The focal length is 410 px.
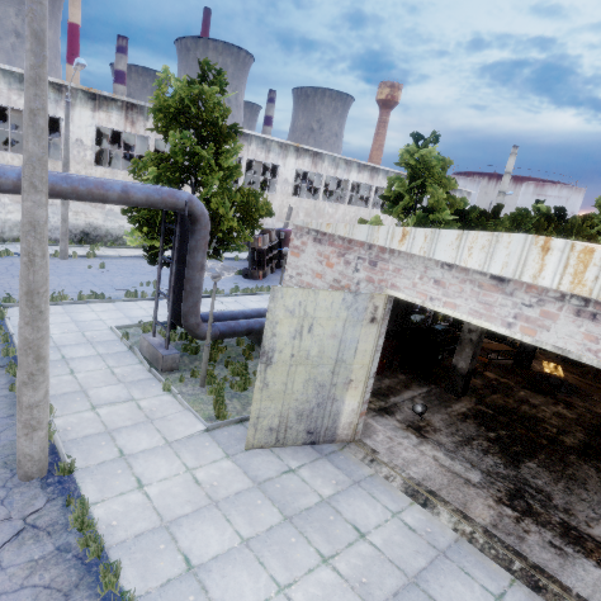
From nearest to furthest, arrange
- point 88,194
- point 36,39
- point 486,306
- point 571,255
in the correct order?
point 36,39
point 571,255
point 486,306
point 88,194

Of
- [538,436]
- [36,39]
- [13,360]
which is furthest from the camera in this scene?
[538,436]

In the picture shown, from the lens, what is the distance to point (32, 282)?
6.19 m

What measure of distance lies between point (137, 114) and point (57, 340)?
20463 mm

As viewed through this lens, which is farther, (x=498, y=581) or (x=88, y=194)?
(x=88, y=194)

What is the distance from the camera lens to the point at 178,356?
12182 millimetres

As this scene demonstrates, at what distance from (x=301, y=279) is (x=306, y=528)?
612 cm

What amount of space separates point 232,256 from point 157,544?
27.7 metres

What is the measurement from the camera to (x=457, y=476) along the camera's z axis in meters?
9.84

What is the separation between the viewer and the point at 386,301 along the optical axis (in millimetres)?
9341

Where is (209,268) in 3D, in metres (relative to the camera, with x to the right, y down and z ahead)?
(-6.25, -2.22, 27.22)

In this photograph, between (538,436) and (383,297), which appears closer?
(383,297)

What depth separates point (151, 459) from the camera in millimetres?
8338

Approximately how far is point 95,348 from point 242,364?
15.8 feet

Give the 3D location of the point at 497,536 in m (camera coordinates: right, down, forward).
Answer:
(3.76, 4.55, 8.21)

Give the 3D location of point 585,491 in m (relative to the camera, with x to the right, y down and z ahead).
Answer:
(6.75, 4.55, 10.32)

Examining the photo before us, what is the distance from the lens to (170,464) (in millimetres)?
8310

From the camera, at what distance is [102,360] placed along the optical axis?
1197 cm

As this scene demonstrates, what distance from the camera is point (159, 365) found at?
12.0 meters

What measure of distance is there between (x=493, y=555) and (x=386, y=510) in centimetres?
196

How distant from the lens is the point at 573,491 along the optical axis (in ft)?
33.5

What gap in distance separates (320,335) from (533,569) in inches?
221
